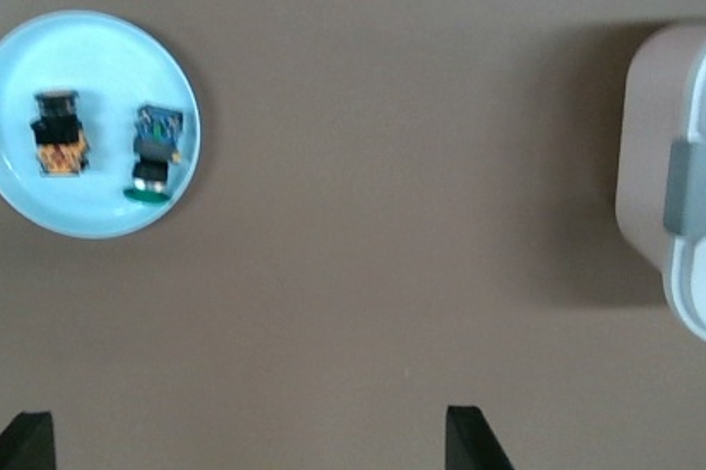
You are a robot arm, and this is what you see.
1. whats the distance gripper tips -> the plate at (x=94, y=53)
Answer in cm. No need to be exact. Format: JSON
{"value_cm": 43}
